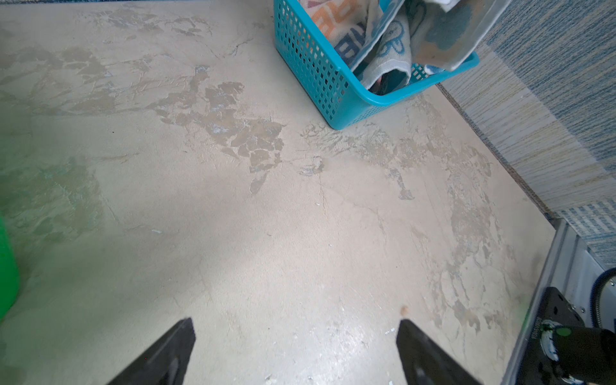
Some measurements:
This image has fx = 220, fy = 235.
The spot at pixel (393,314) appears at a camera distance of 271 mm.
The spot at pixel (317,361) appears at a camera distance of 225 mm.
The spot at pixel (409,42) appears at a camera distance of 296 mm.
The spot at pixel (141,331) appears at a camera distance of 190 mm.
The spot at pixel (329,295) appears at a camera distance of 255 mm.
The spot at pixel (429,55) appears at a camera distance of 281 mm.
